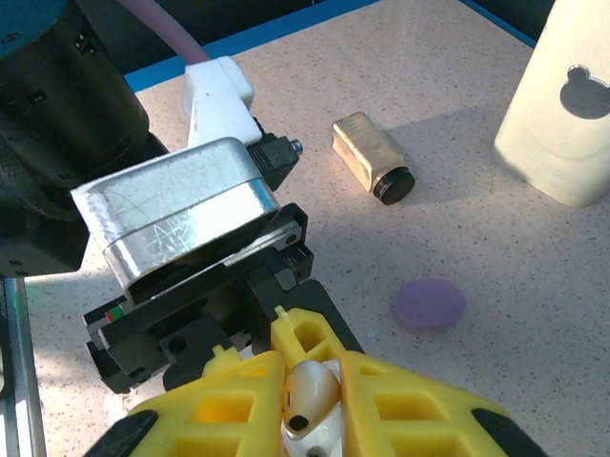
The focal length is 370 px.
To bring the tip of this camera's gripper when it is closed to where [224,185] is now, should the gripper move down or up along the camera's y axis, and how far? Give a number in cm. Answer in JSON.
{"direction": "up", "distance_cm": 4.6}

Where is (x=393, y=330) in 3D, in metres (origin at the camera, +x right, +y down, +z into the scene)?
(0.077, 0.088, 0.332)

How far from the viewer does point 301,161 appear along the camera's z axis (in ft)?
1.455

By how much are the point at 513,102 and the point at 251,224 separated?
37.8 cm

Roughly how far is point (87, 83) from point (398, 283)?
295 mm

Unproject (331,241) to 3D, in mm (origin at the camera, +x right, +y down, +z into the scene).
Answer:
(25, 9, 384)

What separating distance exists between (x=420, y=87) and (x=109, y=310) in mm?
483

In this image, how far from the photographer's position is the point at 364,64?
0.531 meters

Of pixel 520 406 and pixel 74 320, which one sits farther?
pixel 74 320

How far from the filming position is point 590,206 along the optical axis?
0.384 m

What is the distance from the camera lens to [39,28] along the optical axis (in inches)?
4.68

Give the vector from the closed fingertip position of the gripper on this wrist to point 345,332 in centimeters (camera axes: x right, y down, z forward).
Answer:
(1.4, 0.4, 5.0)

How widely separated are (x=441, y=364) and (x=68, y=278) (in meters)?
0.373

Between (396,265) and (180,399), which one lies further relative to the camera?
(396,265)

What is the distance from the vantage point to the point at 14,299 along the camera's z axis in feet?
1.222

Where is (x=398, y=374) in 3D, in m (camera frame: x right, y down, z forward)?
(0.019, 0.029, 0.076)

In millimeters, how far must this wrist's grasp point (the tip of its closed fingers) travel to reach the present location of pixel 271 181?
55

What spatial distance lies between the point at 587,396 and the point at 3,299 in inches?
21.13

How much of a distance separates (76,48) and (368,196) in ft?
1.043

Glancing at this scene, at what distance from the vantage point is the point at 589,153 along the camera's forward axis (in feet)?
1.083

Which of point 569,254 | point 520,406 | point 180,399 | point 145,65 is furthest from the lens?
point 145,65

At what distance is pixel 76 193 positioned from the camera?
81 millimetres

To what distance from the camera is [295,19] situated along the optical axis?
61.2 centimetres

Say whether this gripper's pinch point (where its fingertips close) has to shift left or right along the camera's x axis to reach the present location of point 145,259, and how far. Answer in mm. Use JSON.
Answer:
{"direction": "left", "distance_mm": 35}

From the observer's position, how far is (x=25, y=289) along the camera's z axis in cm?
38.0

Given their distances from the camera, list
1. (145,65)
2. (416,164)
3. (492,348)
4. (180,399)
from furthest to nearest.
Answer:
(145,65) → (416,164) → (492,348) → (180,399)

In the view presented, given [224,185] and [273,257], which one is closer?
[224,185]
